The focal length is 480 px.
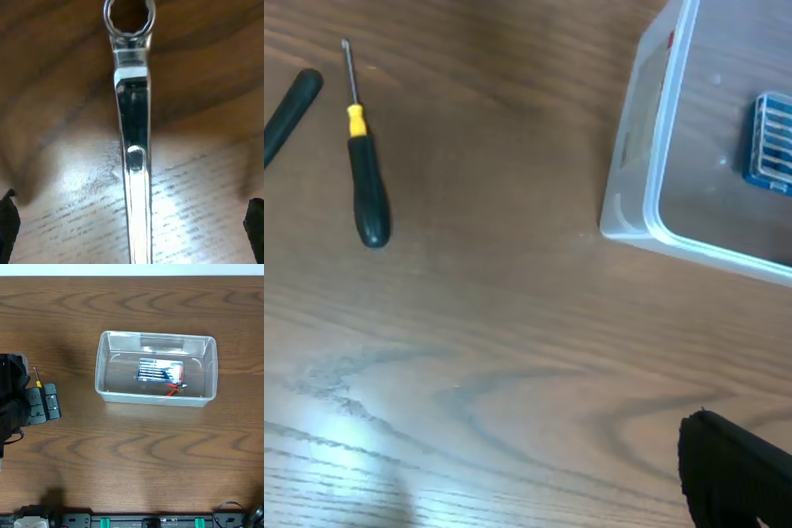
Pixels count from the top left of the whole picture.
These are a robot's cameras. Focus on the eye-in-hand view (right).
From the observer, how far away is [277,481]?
30.2 cm

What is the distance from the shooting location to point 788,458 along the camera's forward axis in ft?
0.261

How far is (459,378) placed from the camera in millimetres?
336

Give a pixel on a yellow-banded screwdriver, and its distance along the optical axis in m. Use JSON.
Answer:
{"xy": [361, 153], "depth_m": 0.311}

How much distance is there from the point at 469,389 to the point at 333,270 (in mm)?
128

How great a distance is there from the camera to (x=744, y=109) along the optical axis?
15.69 inches

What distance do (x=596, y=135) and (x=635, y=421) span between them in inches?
8.44

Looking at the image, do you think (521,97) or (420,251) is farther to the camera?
(521,97)

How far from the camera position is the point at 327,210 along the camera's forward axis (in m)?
0.316

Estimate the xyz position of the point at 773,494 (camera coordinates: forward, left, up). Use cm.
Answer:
(7.5, -3.5, -3.4)

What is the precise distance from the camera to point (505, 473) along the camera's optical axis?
13.48 inches

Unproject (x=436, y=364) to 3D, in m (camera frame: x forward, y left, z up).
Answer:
(0.332, 0.065, -0.071)

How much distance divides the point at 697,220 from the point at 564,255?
108 millimetres

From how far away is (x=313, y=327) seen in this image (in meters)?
0.311

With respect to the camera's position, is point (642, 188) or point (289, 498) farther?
point (289, 498)

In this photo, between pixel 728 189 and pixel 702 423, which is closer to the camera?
pixel 702 423

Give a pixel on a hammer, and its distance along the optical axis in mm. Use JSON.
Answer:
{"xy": [277, 128], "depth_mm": 303}

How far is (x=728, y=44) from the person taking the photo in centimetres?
39.7

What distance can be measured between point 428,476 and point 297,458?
9.2 cm
